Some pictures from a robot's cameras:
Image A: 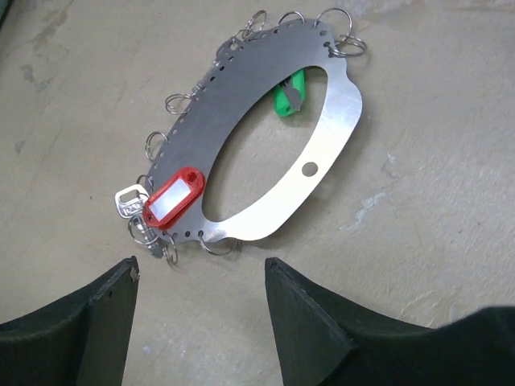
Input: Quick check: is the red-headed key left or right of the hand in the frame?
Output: Left
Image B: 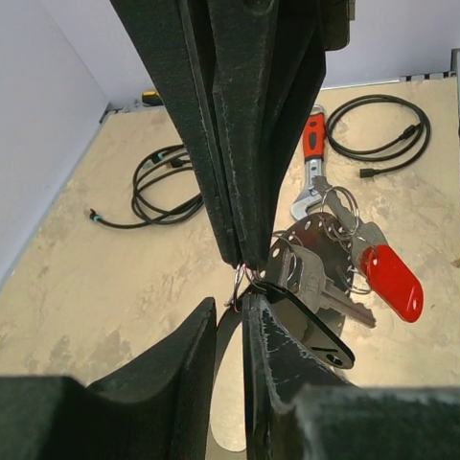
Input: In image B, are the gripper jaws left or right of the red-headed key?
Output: Left
